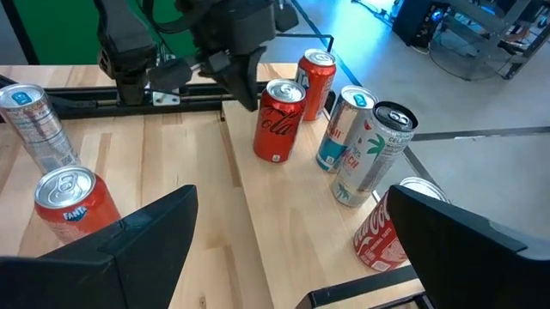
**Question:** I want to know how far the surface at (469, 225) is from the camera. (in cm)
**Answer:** 7.2cm

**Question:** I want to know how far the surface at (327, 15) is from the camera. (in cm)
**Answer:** 335.0cm

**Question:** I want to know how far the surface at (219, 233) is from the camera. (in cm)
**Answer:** 40.3cm

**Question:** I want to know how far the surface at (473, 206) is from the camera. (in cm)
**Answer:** 158.7cm

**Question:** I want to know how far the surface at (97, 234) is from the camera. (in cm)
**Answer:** 6.7cm

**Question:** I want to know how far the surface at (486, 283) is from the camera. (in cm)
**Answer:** 6.5cm

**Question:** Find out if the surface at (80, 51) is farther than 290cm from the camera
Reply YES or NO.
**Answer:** NO

